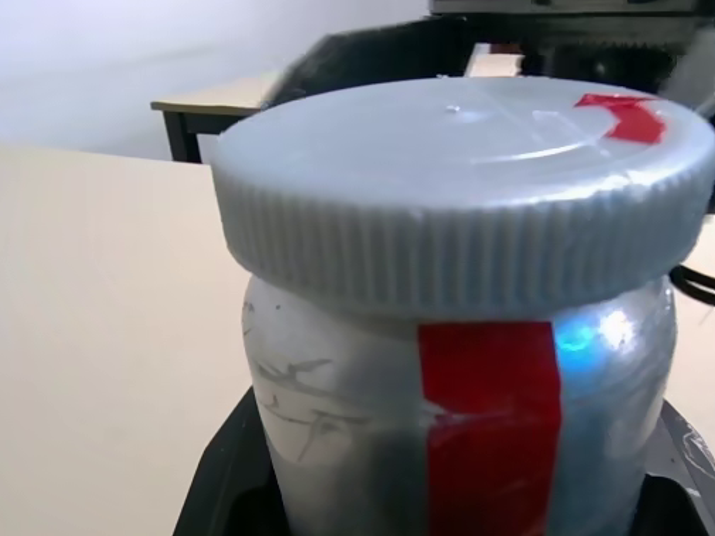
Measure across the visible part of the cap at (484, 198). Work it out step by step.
Actual size ≈ 5.2 cm
Edges: (218, 198), (708, 198)
Size in the image = 708 − 218 = 490 px
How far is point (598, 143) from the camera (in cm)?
5.9
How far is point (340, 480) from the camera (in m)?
0.067
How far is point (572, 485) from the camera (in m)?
0.064
